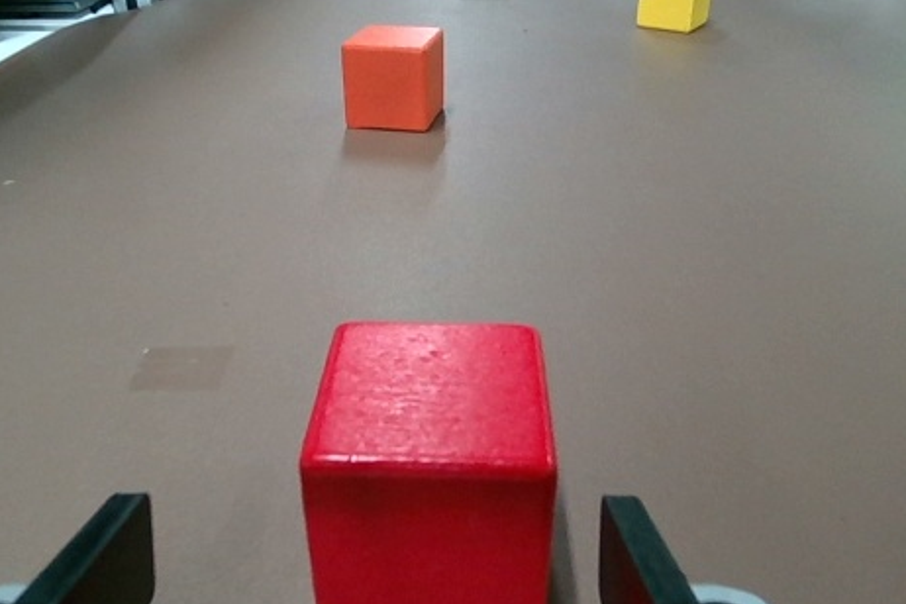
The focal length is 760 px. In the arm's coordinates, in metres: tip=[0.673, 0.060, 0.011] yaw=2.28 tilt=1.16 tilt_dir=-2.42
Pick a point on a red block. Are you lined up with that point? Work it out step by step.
Red block: pixel (430, 475)
Where the gripper would land if lowered straight down: (378, 513)
Error right in the picture ≈ 0.013 m
Error up in the picture ≈ -0.012 m, after correcting for the viewing angle (in raw pixels, the point is above the landing spot)
Picture right, in the arm's axes = (cos(yaw), sin(yaw)) = (cos(2.28), sin(2.28)) = (-0.651, 0.759)
Picture up, in the arm's axes = (-sin(yaw), cos(yaw)) = (-0.759, -0.651)
Move = error right × picture right + error up × picture up = 0.013 × (-0.651, 0.759) + (-0.012) × (-0.759, -0.651) = (0.001, 0.018) m
Target = tip + move = (0.673, 0.060) + (0.001, 0.018) = (0.674, 0.078) m
Length of the move = √(0.001² + 0.018²) = 0.018 m
Lined up (within 0.02 m)? 0.018 < 0.02, so yes
